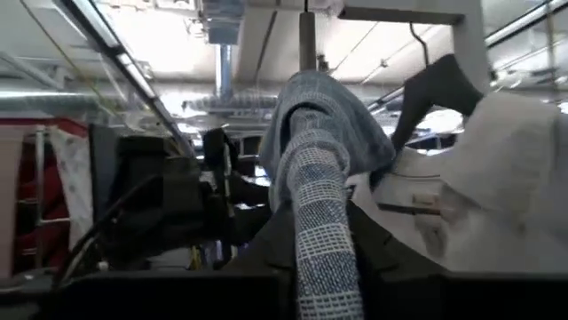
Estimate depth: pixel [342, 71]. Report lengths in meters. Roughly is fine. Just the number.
4.05

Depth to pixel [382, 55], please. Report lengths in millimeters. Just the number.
3730

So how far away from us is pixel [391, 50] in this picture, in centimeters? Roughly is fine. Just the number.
363

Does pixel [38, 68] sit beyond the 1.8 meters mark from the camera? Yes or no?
yes

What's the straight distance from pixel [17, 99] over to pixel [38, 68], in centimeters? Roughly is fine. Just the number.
46

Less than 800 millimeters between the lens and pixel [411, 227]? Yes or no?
yes

